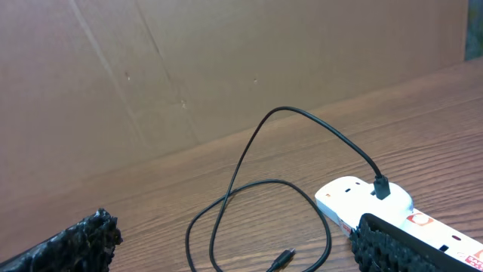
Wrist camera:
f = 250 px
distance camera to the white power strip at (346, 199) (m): 0.29
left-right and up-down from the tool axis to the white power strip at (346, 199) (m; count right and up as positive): [+0.12, -0.12]
